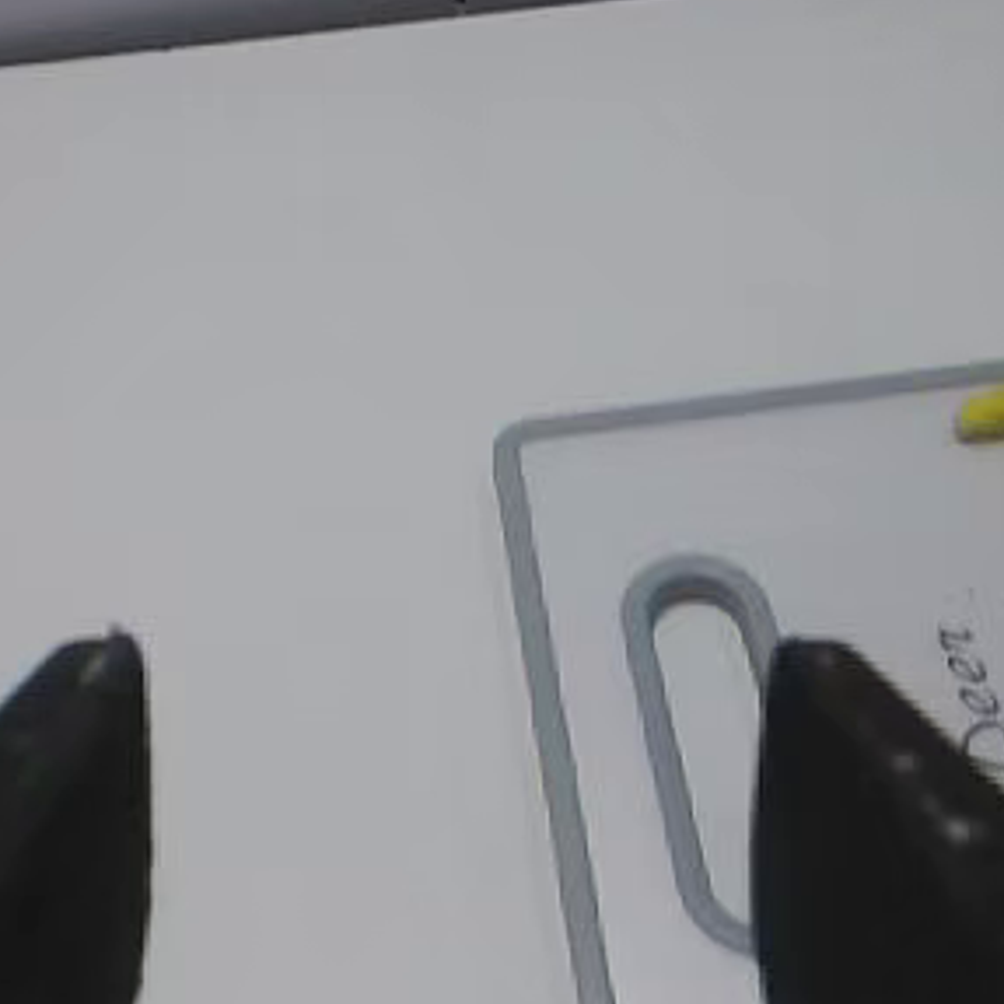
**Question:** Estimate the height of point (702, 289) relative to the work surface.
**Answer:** Its height is 0.0 centimeters.

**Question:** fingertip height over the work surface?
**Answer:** The drop is 29.4 centimeters.

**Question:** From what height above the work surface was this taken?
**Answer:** The camera is at 40.0 centimeters.

